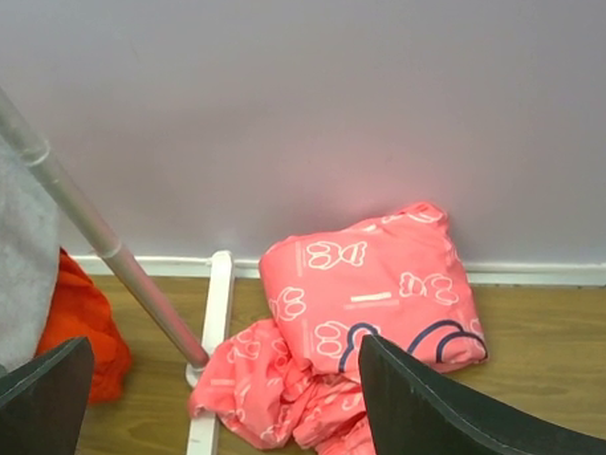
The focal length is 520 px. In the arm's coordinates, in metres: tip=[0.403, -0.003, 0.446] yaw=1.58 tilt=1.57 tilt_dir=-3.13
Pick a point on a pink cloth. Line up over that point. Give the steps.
Pink cloth: pixel (283, 381)
Spot straight below the gripper: below the image
Gap right in the image ≈ -0.051 m
Gap up in the image ≈ 0.196 m
Image right, in the arm's axes = (cos(yaw), sin(yaw)) = (cos(1.58), sin(1.58)) = (-0.009, 1.000)
Image up, in the arm's axes = (-sin(yaw), cos(yaw)) = (-1.000, -0.009)
Move = gap right * image right + gap up * image up = -0.051 * (-0.009, 1.000) + 0.196 * (-1.000, -0.009) = (-0.196, -0.053) m
New position = tip + move = (0.403, -0.003) + (-0.196, -0.053) = (0.207, -0.056) m
Distance to move = sqrt((-0.196)^2 + (-0.053)^2) = 0.203 m
Lined up before the move (within 0.02 m)? 0.203 >= 0.02, so no
